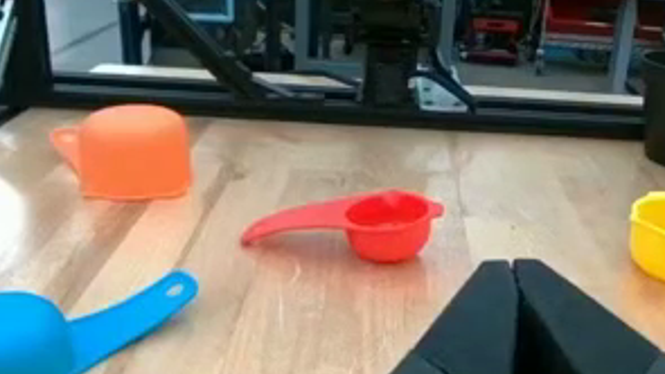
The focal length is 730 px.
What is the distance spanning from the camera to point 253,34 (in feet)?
9.35

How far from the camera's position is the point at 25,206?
1.800 feet

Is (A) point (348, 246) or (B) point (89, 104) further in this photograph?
(B) point (89, 104)

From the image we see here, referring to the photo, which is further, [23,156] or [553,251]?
[23,156]

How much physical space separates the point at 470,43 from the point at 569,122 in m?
3.74

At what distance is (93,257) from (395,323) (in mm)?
197

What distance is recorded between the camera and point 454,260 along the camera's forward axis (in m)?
0.48

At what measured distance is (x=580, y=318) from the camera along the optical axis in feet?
0.26

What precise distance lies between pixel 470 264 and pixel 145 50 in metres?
2.57

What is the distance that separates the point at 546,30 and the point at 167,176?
12.516 feet

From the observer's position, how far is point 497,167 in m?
0.64

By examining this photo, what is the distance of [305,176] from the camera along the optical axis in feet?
1.99

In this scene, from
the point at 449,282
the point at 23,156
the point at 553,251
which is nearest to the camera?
the point at 449,282

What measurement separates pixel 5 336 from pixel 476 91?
587 millimetres

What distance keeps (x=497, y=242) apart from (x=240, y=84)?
33.9cm

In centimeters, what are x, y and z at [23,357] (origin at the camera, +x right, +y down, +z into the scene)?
(-13.7, 7.6, 35.3)

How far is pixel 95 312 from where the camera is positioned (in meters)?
0.41

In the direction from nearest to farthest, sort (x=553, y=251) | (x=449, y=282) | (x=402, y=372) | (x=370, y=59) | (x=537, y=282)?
1. (x=402, y=372)
2. (x=537, y=282)
3. (x=449, y=282)
4. (x=553, y=251)
5. (x=370, y=59)

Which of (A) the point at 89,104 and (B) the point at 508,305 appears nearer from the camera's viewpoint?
(B) the point at 508,305

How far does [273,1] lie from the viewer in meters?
2.69

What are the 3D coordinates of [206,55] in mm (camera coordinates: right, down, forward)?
(-118, -127, 723)

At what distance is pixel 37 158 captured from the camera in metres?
0.63

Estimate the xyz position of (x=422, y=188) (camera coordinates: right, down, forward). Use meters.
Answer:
(0.074, 0.001, 0.590)
